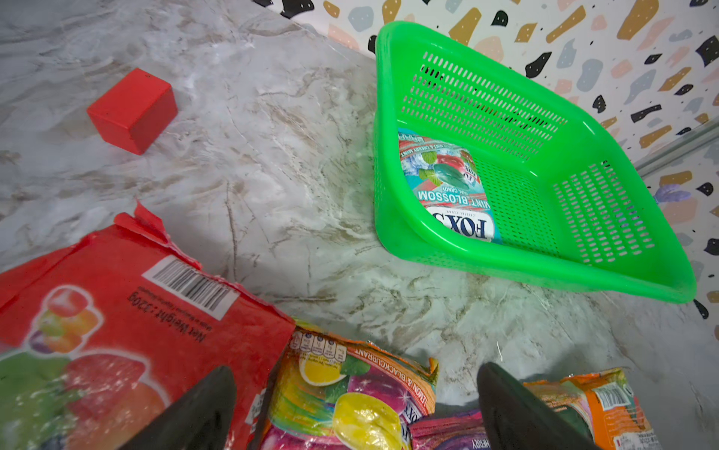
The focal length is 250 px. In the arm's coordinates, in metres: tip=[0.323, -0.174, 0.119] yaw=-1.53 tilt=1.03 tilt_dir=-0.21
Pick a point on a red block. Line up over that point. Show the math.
Red block: at (131, 114)
Spot straight below the gripper: (307, 381)
Error right in the picture ≈ -0.149 m
Error up in the picture ≈ 0.163 m
Picture right, in the arm's axes = (cos(yaw), sin(yaw)) = (cos(-1.53), sin(-1.53)) = (0.041, -0.999)
Picture up, in the arm's axes = (-sin(yaw), cos(yaw)) = (0.999, 0.041)
Move = error right × picture right + error up × picture up = -0.149 × (0.041, -0.999) + 0.163 × (0.999, 0.041) = (0.157, 0.156) m
New position = tip + move = (0.323, -0.174) + (0.157, 0.156) = (0.480, -0.018) m
Distance to move = √(0.157² + 0.156²) = 0.221 m
Lined up to begin with (within 0.02 m)? 0.221 ≥ 0.02, so no
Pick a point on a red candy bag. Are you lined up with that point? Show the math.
Red candy bag: at (118, 324)
Spot straight below the gripper: (307, 381)
Error right in the picture ≈ -0.098 m
Error up in the picture ≈ 0.021 m
Picture right, in the arm's axes = (cos(yaw), sin(yaw)) = (cos(-1.53), sin(-1.53)) = (0.041, -0.999)
Picture up, in the arm's axes = (-sin(yaw), cos(yaw)) = (0.999, 0.041)
Move = error right × picture right + error up × picture up = -0.098 × (0.041, -0.999) + 0.021 × (0.999, 0.041) = (0.017, 0.099) m
New position = tip + move = (0.323, -0.174) + (0.017, 0.099) = (0.340, -0.075) m
Distance to move = √(0.017² + 0.099²) = 0.100 m
Lined up (within 0.02 m)? 0.100 ≥ 0.02, so no
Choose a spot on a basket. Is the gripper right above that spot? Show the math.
Basket: at (588, 235)
Spot straight below the gripper: (307, 381)
Error right in the picture ≈ 0.361 m
Error up in the picture ≈ 0.161 m
Picture right, in the arm's axes = (cos(yaw), sin(yaw)) = (cos(-1.53), sin(-1.53)) = (0.041, -0.999)
Picture up, in the arm's axes = (-sin(yaw), cos(yaw)) = (0.999, 0.041)
Move = error right × picture right + error up × picture up = 0.361 × (0.041, -0.999) + 0.161 × (0.999, 0.041) = (0.176, -0.354) m
New position = tip + move = (0.323, -0.174) + (0.176, -0.354) = (0.499, -0.528) m
Distance to move = √(0.176² + (-0.354)²) = 0.395 m
Lined up (within 0.02 m)? 0.395 ≥ 0.02, so no
